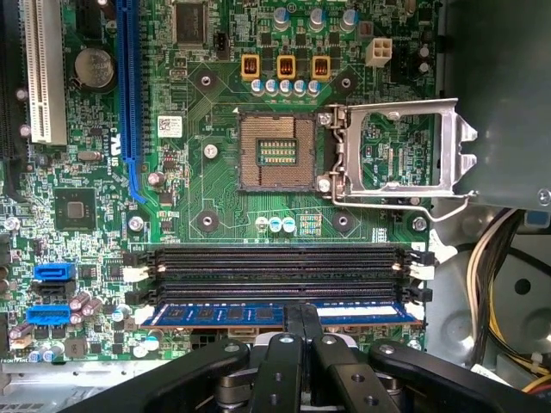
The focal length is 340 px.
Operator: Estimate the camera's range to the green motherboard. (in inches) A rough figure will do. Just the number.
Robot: 7
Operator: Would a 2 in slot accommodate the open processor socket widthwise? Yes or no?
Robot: Yes.
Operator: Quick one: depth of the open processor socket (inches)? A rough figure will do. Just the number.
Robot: 7
